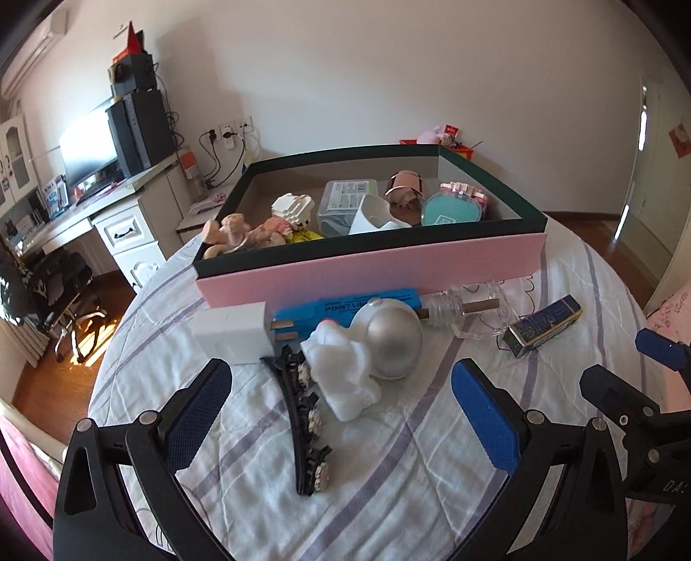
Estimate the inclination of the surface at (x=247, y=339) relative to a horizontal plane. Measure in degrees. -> 83°
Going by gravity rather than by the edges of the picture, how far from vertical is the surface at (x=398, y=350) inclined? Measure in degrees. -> 32°
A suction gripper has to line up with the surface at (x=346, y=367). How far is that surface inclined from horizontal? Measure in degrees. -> 56°
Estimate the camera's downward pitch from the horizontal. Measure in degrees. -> 42°
